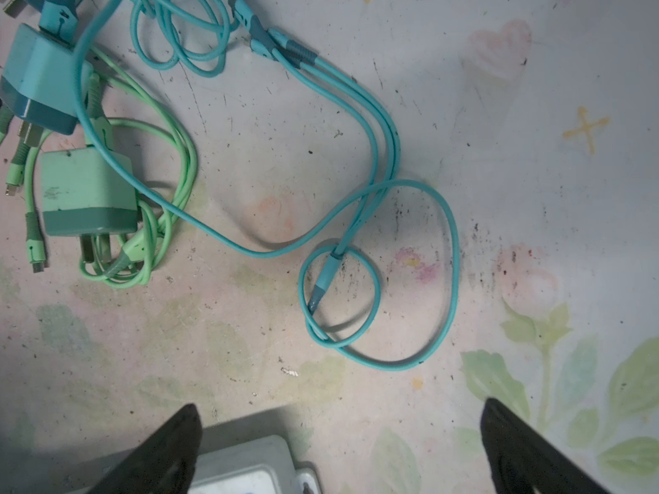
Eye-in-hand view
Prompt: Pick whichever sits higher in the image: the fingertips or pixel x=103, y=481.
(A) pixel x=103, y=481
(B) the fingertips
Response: B

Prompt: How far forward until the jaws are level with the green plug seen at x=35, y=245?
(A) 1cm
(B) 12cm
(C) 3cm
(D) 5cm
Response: B

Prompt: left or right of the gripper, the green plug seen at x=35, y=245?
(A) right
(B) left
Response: B

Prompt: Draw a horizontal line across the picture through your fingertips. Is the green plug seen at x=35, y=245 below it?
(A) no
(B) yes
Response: A

